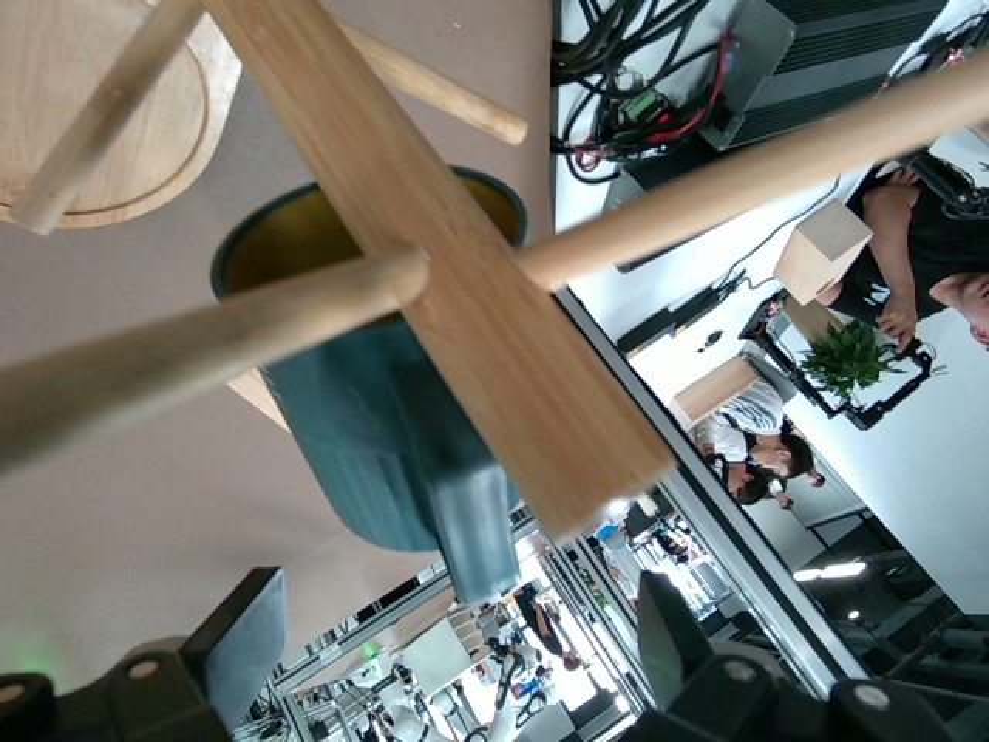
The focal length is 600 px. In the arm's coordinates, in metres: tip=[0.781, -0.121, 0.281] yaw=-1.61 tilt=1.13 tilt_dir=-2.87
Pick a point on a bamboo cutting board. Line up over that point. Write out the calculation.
Bamboo cutting board: pixel (59, 45)
Going straight down, the gripper lands at: (461, 604)
Error right in the picture ≈ -0.025 m
Error up in the picture ≈ 0.013 m
Picture right, in the arm's axes = (cos(yaw), sin(yaw)) = (cos(-1.61), sin(-1.61)) = (-0.039, -0.999)
Picture up, in the arm's axes = (-sin(yaw), cos(yaw)) = (0.999, -0.039)
Move = error right × picture right + error up × picture up = -0.025 × (-0.039, -0.999) + 0.013 × (0.999, -0.039) = (0.014, 0.024) m
Goal = tip + move = (0.781, -0.121) + (0.014, 0.024) = (0.795, -0.097) m
Length of the move = √(0.014² + 0.024²) = 0.028 m
Already lined up (within 0.02 m)? 0.028 ≥ 0.02, so no
